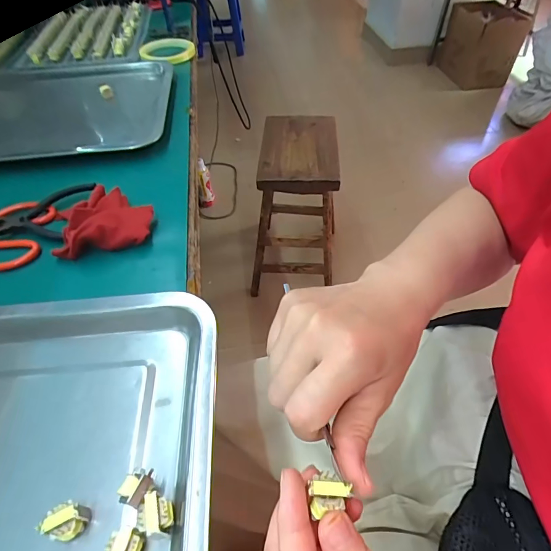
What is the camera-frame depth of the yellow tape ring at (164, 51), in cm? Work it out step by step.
Edges: (139, 51), (195, 51)
Real span across the line of sight ~ 10.4 cm
Span in the image = 195 - 139 = 56 px
Focal length ~ 370 px
Distance = focal length * real span / span in the image = 370 * 10.4 / 56 = 68.7 cm
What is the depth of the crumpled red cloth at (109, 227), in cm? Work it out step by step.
Edges: (52, 251), (152, 229)
Real span across the line of sight ~ 10.1 cm
Span in the image = sqrt((152 - 52)**2 + (251 - 229)**2) = 102 px
Distance = focal length * real span / span in the image = 370 * 10.1 / 102 = 36.6 cm
